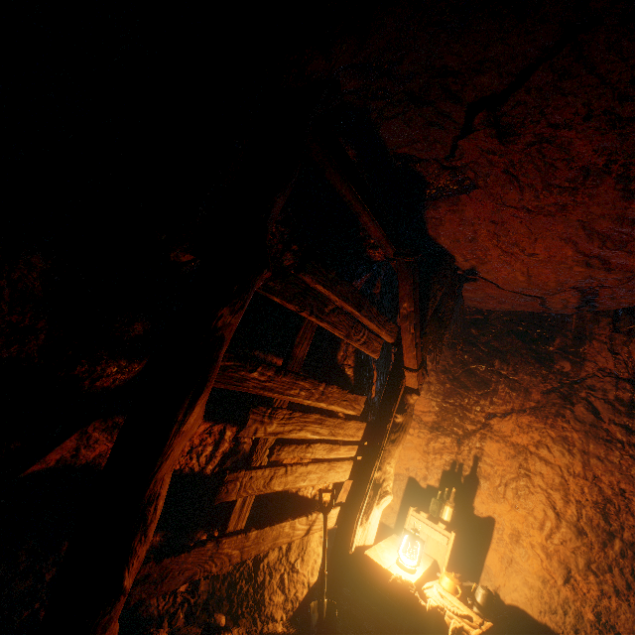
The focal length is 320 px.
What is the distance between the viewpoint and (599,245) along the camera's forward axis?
3.08 metres

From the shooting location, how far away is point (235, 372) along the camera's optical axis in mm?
2162

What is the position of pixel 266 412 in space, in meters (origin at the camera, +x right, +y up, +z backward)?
(-0.40, -0.75, -2.50)

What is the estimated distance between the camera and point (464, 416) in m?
5.45

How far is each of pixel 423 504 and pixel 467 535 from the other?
2.62 feet

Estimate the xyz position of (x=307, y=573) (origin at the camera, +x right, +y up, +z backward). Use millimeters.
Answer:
(-111, -2734, -3385)

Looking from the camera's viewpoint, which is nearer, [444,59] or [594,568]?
[444,59]

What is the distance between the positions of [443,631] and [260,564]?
209 cm

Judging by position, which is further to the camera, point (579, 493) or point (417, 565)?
point (579, 493)

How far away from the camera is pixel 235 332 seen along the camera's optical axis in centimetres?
271

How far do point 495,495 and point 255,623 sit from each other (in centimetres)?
380

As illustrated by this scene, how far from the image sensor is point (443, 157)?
9.27ft

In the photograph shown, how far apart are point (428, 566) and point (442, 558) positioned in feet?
1.28

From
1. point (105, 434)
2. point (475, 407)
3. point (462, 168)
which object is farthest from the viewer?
point (475, 407)

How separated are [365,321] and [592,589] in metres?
4.34

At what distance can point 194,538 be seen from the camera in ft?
9.47

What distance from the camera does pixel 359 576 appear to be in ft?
12.3

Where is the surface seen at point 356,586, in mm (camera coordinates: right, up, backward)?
(459, -3155, -3719)

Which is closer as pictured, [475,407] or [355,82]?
[355,82]

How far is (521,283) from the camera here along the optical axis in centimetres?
432

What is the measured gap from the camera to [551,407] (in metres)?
4.69

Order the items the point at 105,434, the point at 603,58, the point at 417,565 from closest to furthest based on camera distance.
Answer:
the point at 603,58, the point at 105,434, the point at 417,565

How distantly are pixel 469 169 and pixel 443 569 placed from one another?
4852 mm
